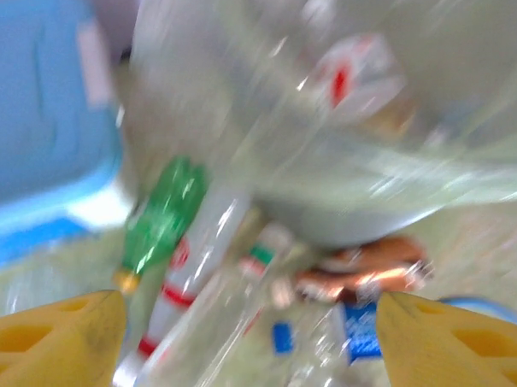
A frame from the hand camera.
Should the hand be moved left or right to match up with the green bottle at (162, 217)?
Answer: left
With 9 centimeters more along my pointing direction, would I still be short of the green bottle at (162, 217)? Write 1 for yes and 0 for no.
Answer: 1
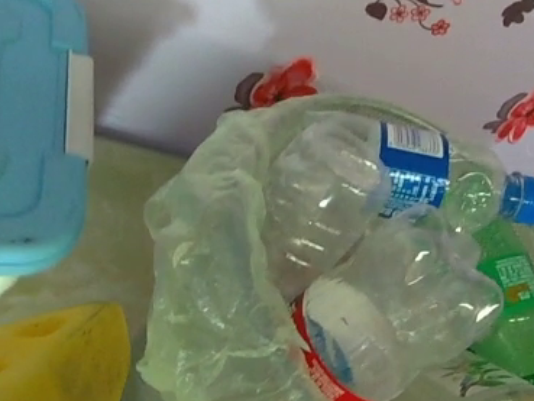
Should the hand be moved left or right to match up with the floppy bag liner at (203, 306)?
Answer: left
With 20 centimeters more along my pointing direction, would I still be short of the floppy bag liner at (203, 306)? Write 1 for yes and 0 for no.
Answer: 0
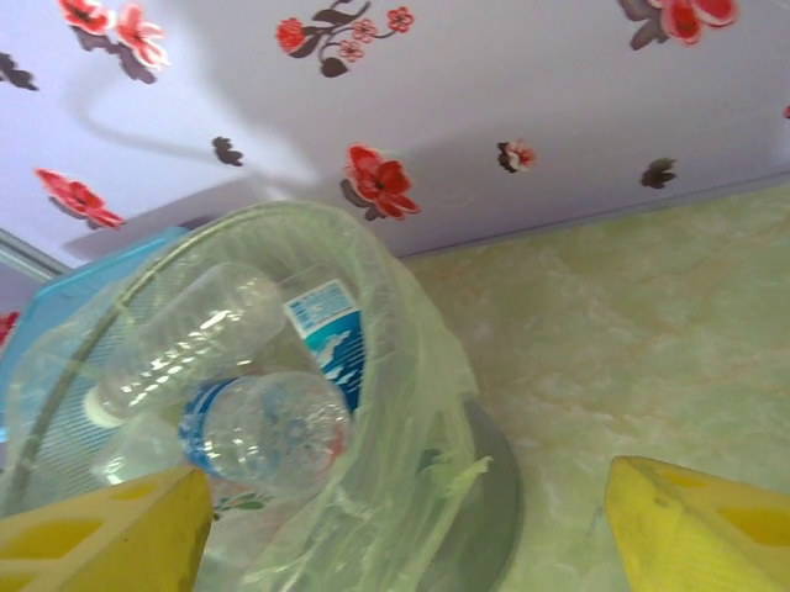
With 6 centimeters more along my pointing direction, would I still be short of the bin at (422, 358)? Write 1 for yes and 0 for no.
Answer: 1
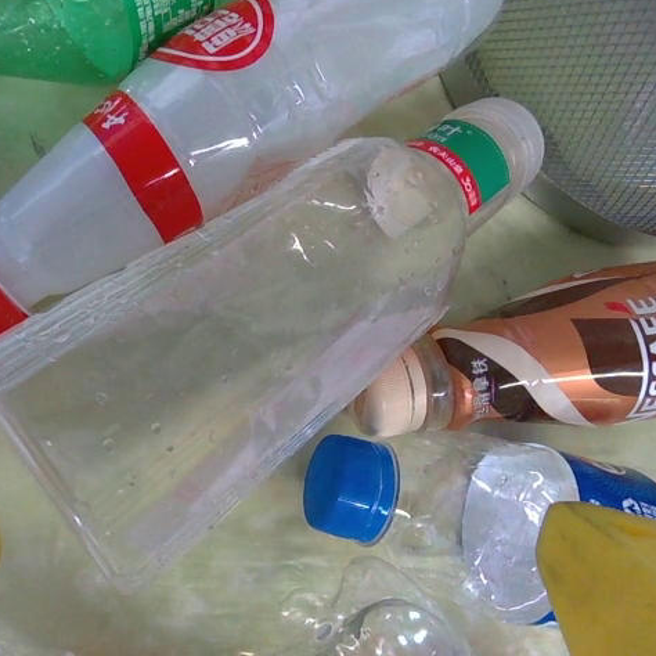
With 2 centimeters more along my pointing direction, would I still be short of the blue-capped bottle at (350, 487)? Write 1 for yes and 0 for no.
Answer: 1
